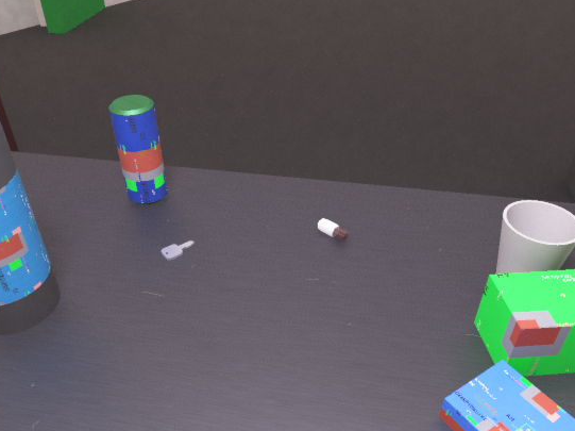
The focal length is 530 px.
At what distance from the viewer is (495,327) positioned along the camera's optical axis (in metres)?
0.49

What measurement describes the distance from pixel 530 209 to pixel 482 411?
0.24 metres

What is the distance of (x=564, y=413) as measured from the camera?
42.4 centimetres

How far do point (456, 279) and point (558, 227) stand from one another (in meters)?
0.12

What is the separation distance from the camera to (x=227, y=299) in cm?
56.0

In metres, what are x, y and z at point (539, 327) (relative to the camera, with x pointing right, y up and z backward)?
(0.209, -0.093, -0.445)

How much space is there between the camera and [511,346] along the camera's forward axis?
18.14 inches

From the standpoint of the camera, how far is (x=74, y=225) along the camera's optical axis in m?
0.66

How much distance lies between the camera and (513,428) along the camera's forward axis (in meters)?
0.41

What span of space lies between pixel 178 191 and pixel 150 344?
0.27 meters

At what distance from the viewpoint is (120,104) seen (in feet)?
2.08

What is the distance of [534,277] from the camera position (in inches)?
19.43

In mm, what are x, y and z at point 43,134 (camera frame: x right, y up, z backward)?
(-1018, 336, -2198)

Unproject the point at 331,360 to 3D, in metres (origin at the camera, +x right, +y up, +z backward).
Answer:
(0.041, -0.136, -0.497)

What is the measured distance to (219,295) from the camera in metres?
0.56
